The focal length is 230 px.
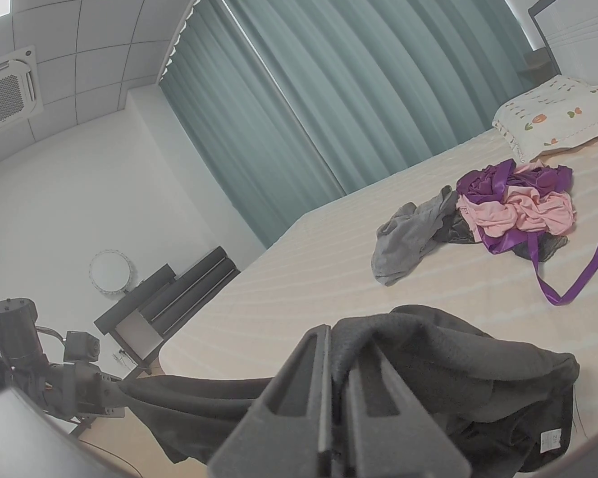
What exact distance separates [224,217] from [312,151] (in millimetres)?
1598

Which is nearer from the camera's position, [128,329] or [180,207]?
[128,329]

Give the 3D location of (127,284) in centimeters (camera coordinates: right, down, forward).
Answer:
(-196.8, 56.4, 240.4)

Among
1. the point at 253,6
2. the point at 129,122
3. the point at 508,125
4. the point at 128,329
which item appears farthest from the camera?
the point at 129,122

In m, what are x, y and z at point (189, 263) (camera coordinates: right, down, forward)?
(-1.397, 0.329, 2.884)

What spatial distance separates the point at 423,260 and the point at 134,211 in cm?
312.0

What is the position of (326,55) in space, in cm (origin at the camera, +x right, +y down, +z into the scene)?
(16.9, -131.2, 135.7)

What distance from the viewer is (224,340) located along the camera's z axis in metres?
0.798

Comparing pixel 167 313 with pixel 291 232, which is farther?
pixel 167 313

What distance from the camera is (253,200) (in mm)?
2766

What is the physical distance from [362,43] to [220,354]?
1.853 meters

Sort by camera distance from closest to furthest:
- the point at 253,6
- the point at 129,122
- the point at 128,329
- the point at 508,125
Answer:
1. the point at 508,125
2. the point at 253,6
3. the point at 128,329
4. the point at 129,122

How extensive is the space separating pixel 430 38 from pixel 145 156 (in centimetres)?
333.7

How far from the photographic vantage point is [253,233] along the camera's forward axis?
3.195m

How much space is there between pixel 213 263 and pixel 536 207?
2.941m

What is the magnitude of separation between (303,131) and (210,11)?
1.609 metres

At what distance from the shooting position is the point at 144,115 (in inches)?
96.31

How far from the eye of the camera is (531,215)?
300 mm

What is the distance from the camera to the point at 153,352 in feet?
7.739

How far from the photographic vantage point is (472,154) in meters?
0.784

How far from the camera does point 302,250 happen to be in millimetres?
1141

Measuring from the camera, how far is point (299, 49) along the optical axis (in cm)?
143.1
